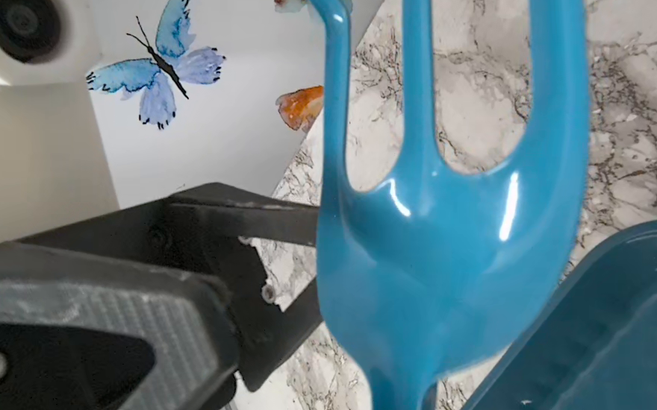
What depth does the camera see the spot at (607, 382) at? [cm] approx. 25.8 centimetres
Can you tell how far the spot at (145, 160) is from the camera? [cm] approx. 59.2 centimetres
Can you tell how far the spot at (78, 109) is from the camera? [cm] approx. 14.7 centimetres
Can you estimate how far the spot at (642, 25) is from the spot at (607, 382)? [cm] approx. 21.5 centimetres
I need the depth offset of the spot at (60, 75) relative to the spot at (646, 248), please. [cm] approx. -8.4 centimetres
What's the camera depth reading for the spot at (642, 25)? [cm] approx. 31.5 centimetres
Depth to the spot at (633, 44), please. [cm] approx. 31.5 centimetres
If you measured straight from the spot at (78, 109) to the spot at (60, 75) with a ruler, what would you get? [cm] approx. 1.0 centimetres
